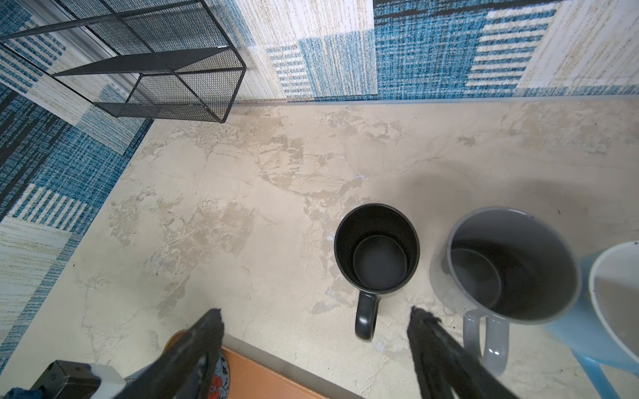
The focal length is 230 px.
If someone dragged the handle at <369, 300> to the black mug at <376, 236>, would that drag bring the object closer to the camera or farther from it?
farther
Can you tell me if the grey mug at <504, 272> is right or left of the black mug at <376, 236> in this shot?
right
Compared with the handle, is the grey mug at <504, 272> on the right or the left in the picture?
right
